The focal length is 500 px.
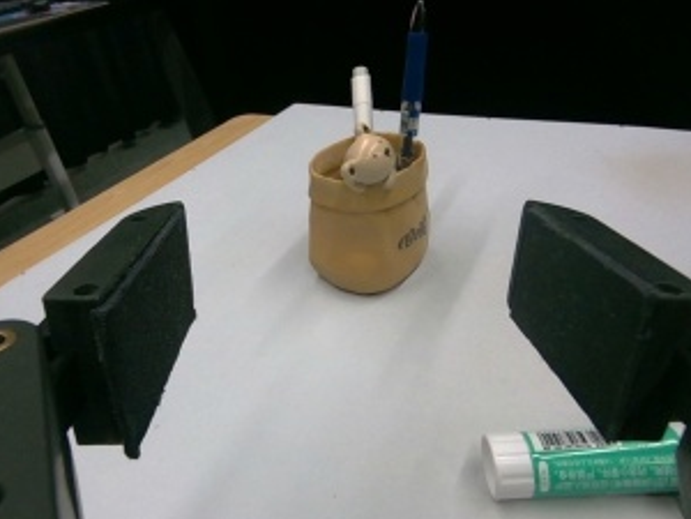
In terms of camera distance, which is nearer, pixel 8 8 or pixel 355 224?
pixel 355 224

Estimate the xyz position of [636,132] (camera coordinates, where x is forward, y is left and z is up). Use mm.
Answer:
(485, -274, 120)

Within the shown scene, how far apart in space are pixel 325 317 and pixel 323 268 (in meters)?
0.033

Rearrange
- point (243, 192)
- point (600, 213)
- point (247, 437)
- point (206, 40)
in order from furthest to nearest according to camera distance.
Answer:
point (206, 40) > point (243, 192) > point (600, 213) > point (247, 437)

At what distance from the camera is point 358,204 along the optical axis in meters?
0.287

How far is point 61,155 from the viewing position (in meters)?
2.188

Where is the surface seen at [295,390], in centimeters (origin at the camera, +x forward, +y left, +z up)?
(26.3, 2.7, -6.9)

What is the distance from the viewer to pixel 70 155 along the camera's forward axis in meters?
2.234

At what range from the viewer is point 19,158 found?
1627 mm

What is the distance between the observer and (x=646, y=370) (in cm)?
8.3

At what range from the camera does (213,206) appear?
44.6 cm

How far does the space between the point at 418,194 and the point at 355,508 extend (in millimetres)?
178

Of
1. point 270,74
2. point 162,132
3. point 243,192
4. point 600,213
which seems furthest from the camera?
point 162,132

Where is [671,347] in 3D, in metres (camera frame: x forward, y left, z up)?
(0.082, -0.051, -0.014)

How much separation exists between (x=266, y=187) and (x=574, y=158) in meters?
0.278

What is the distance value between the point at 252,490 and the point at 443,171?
32.5cm

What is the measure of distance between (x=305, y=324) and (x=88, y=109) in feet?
7.908

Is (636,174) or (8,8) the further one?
(8,8)

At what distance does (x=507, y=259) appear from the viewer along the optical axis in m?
0.341

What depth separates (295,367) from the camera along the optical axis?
0.277m

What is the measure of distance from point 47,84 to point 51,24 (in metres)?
1.155

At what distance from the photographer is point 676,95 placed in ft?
2.447

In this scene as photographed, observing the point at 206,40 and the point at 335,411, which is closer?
the point at 335,411
